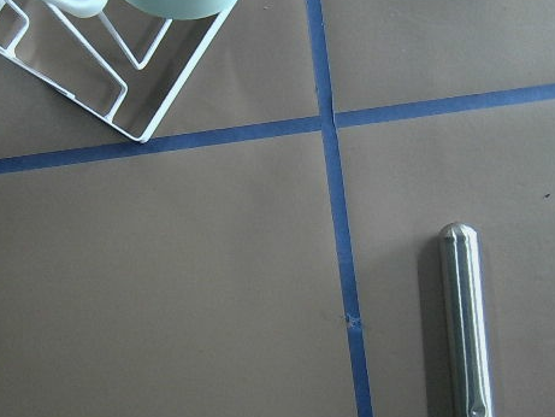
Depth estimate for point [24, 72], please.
369 mm
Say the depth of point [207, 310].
369 mm
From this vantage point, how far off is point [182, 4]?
270 mm
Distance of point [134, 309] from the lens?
368 mm
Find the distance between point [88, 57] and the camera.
369 mm
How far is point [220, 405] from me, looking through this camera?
368 mm
